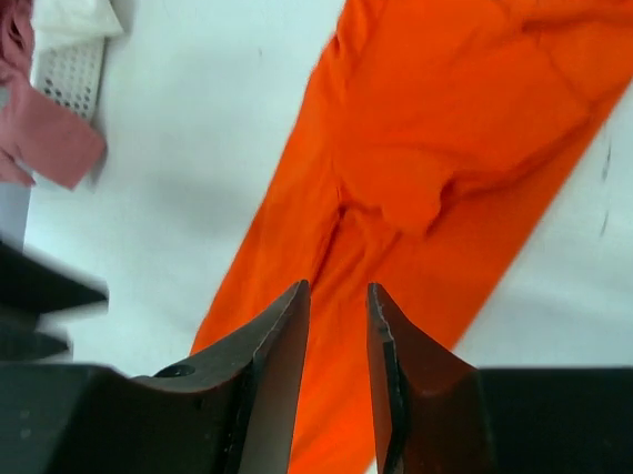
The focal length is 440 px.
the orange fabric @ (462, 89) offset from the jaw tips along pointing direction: 18 cm.
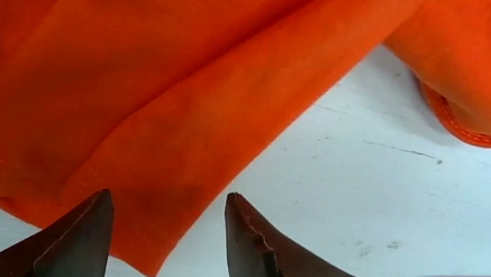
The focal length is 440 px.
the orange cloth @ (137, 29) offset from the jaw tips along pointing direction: 3 cm.
